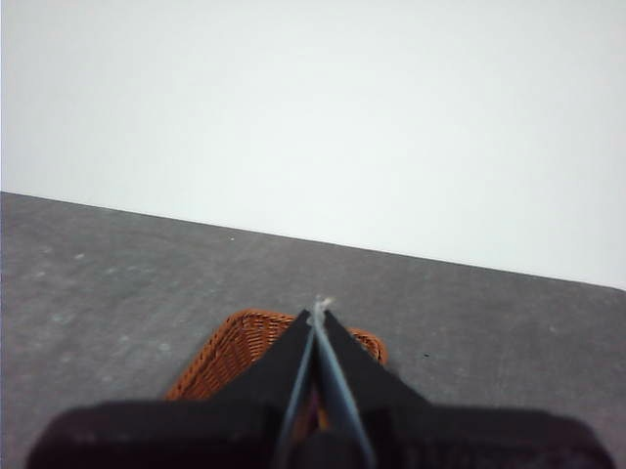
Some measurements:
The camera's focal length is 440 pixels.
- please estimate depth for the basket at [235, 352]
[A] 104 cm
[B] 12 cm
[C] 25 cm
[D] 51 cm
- D
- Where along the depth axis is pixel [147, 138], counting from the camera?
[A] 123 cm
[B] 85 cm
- B
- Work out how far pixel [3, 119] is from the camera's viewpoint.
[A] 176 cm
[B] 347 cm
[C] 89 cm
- C
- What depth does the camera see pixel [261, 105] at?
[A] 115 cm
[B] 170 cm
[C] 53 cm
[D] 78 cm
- D
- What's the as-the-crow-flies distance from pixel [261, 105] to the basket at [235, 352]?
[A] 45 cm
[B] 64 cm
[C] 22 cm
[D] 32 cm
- A
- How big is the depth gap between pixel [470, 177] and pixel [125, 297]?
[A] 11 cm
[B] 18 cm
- A
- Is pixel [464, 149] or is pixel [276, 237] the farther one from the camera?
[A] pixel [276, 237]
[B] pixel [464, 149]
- A
